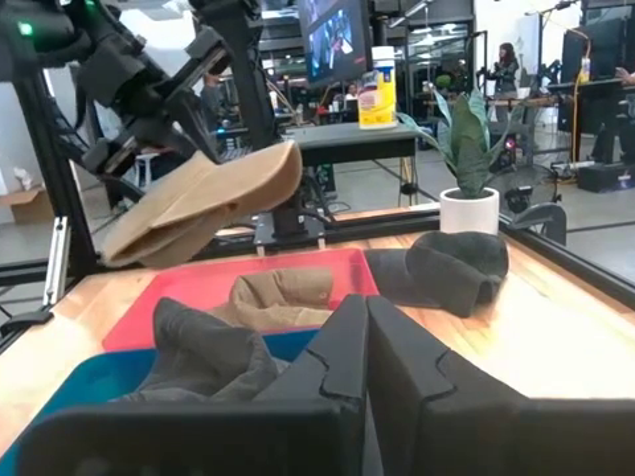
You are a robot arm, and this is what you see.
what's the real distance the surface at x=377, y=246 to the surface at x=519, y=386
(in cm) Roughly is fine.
39 cm.
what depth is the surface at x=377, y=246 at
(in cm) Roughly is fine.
73 cm.
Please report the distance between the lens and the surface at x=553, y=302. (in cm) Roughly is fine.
49 cm.
